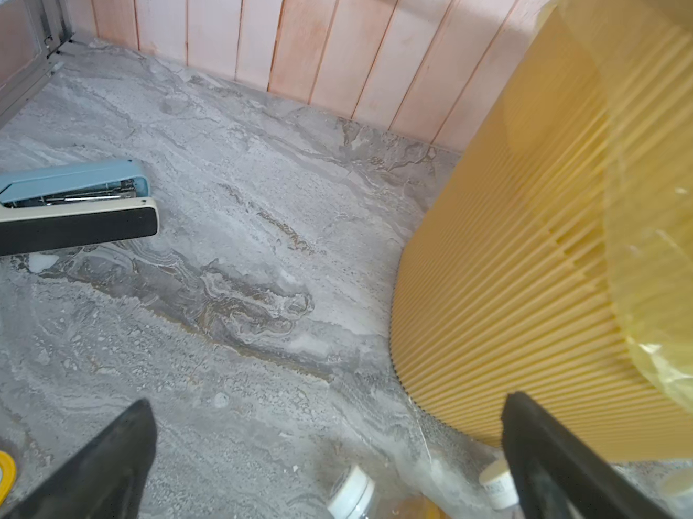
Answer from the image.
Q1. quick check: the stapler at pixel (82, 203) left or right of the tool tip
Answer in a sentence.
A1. For alignment with the stapler, the direction of travel is left.

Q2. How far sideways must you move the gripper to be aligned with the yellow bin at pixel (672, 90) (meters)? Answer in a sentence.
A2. Relative to the jaws, the side-to-side position of the yellow bin is 0.115 meters right.

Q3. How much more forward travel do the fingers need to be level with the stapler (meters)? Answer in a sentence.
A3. The forward offset of the stapler from the gripper's fingertips along the gripper's axis is 0.198 meters.

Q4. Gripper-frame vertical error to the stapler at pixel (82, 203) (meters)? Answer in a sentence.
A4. The TCP, moving up or down in the tool frame to center on the stapler at pixel (82, 203), needs to go 0.031 meters down.

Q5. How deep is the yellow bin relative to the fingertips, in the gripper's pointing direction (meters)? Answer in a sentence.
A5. Along the tool axis, the yellow bin sits beyond the tool tip by 0.059 meters.

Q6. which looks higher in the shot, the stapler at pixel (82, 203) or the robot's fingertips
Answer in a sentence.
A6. In the shot, the stapler at pixel (82, 203) appears higher than the robot's fingertips.

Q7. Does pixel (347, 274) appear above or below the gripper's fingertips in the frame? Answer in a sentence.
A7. In the frame, pixel (347, 274) is above the gripper's fingertips.

